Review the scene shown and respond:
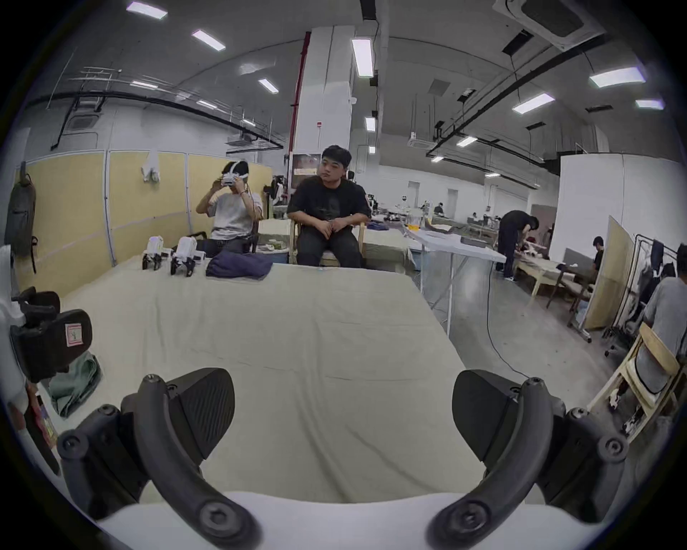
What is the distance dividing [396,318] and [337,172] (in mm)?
1039

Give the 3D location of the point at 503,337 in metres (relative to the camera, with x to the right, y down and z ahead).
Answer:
(1.377, 0.533, 1.345)

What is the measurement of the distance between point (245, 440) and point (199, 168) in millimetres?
2604

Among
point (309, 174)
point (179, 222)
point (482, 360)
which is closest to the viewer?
point (482, 360)

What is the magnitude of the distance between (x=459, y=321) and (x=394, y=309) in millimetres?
1245

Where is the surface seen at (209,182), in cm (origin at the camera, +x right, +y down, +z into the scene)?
(-163.6, -114.1, 196.7)

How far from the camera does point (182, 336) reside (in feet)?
1.497

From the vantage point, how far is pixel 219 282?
0.800 meters

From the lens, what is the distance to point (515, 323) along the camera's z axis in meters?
1.553

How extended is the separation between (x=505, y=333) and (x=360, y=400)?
5.830 feet

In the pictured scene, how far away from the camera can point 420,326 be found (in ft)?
2.088

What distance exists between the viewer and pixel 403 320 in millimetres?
663

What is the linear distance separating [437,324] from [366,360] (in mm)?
320

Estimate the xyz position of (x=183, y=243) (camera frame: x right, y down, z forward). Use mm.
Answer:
(-848, -169, 851)

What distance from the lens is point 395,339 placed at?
1.845 feet

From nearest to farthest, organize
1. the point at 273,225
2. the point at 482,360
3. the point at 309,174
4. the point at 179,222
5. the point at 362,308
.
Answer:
the point at 362,308, the point at 482,360, the point at 179,222, the point at 273,225, the point at 309,174

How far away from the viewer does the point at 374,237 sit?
2103 millimetres

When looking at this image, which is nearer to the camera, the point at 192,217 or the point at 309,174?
the point at 192,217

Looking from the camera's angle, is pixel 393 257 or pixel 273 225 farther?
pixel 273 225

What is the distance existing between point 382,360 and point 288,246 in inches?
63.95

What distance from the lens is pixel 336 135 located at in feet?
11.212

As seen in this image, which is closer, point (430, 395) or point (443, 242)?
point (430, 395)

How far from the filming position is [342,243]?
4.627 feet
